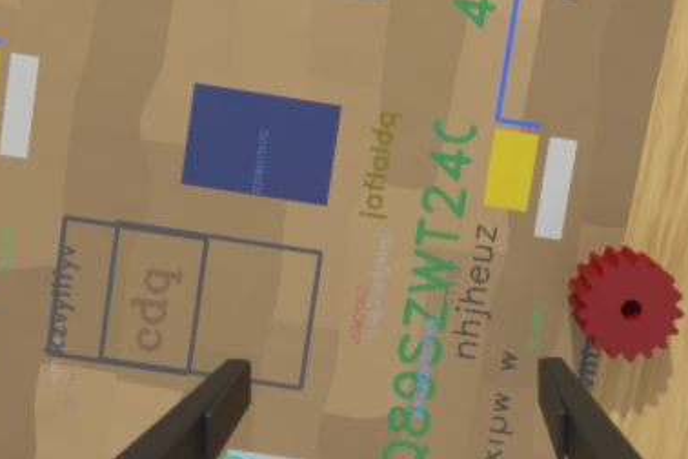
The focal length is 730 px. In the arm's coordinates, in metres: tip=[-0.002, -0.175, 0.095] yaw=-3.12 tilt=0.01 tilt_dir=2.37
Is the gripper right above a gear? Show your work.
Gear: pixel (617, 286)
Where the gripper would land: (408, 287)
Offset right in the image ≈ 0.064 m
Offset up in the image ≈ 0.006 m
Image right, in the arm's axes = (cos(yaw), sin(yaw)) = (cos(-3.12), sin(-3.12)) = (-1.000, -0.022)
Image up, in the arm's axes = (-sin(yaw), cos(yaw)) = (0.022, -1.000)
Move = offset right · image right + offset up · image up = 0.064 · (-1.000, -0.022) + 0.006 · (0.022, -1.000) = (-0.064, -0.007) m
Target = tip + move = (-0.002, -0.175) + (-0.064, -0.007) = (-0.066, -0.182) m
Distance to move = √((-0.064)² + (-0.007)²) = 0.064 m
Lined up (within 0.02 m)? 0.064 ≥ 0.02, so no
